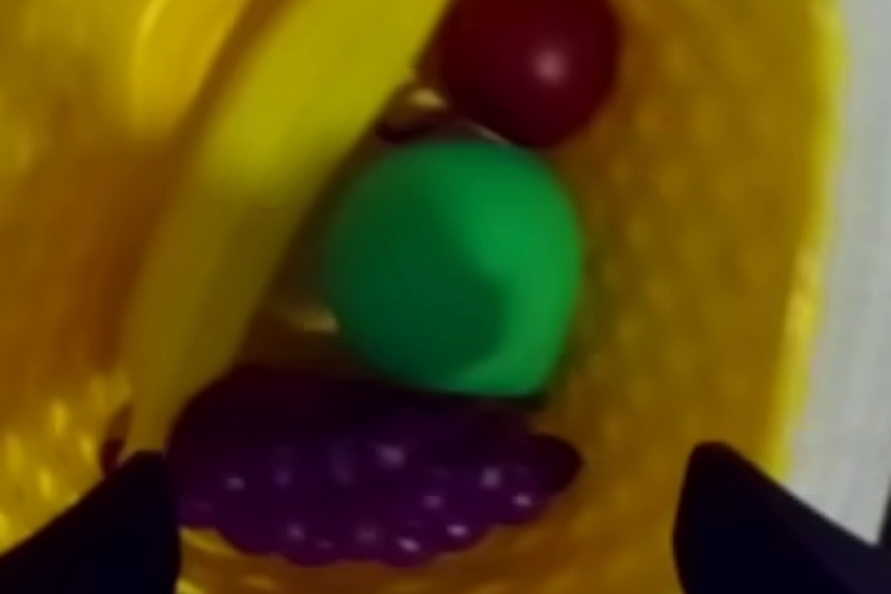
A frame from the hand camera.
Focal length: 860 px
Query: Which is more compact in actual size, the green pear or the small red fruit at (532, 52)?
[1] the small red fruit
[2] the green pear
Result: [1] the small red fruit
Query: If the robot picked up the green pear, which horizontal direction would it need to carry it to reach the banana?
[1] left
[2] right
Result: [1] left
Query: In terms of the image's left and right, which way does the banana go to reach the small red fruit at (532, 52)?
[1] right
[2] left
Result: [1] right
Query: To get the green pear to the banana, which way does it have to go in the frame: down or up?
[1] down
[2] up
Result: [2] up
